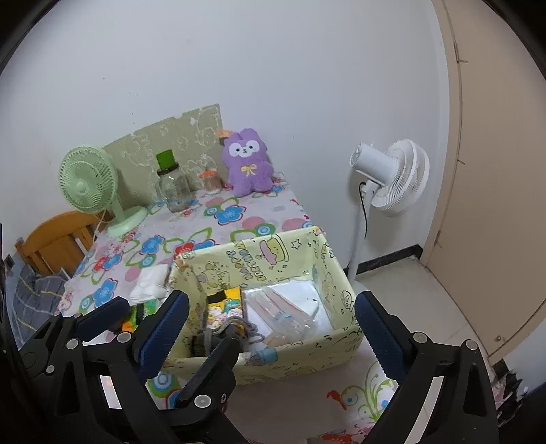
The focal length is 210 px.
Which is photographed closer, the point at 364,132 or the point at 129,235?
the point at 129,235

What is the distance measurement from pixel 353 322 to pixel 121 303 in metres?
0.202

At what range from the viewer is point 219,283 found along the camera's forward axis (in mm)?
292

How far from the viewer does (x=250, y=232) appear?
1.491 feet

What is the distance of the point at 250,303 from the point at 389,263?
4.062 feet

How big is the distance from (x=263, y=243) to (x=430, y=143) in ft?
3.326

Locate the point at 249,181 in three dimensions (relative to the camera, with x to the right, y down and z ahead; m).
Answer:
(-0.060, -0.150, 0.580)

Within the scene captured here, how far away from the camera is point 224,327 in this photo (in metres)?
0.210

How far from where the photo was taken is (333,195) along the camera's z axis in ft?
2.718

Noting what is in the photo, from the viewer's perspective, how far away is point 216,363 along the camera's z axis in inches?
3.26

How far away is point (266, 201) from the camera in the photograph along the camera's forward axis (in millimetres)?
555

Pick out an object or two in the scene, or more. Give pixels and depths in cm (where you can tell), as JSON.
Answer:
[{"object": "white folded cloth", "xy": [149, 283], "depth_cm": 33.1}, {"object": "clear plastic packet", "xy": [283, 311]}, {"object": "purple plush", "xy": [247, 162], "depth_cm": 57.5}, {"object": "wooden chair", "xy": [55, 239]}, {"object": "yellow cartoon-print box", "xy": [259, 252], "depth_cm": 27.3}]

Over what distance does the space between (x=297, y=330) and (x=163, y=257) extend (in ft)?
1.118

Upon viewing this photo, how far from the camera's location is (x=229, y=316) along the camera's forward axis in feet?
0.823

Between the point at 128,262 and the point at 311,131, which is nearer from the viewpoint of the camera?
the point at 128,262

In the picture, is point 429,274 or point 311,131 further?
point 429,274

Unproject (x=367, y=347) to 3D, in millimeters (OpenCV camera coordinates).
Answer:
(120, 141, 216)

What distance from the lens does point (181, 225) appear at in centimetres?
52.9
